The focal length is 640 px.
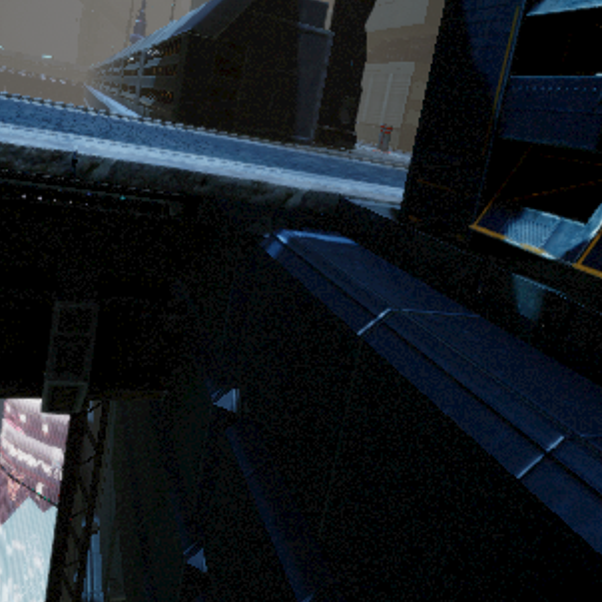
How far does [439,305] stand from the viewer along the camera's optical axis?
2.09 m

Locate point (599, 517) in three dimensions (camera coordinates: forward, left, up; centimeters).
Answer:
(110, -51, -36)

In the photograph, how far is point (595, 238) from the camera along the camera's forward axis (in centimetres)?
169

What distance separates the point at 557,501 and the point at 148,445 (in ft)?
14.7

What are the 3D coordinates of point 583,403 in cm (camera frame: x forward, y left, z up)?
(146, -65, -23)

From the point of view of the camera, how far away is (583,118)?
1.71 m

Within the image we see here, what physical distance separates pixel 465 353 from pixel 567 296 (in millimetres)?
365

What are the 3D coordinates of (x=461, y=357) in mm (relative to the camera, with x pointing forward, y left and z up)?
(1612, -409, -134)

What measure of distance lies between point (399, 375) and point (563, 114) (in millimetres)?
893

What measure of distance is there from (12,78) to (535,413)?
58.2 m

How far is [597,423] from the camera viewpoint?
4.45 feet

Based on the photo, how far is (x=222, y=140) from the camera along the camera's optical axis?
6184 millimetres

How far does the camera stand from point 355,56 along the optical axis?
9502 mm

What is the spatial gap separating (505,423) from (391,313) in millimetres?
610

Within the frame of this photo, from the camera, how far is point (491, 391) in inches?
57.2

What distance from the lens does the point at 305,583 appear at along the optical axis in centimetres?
225

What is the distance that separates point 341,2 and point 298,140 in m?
2.40

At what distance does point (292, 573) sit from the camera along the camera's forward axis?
2.31 meters
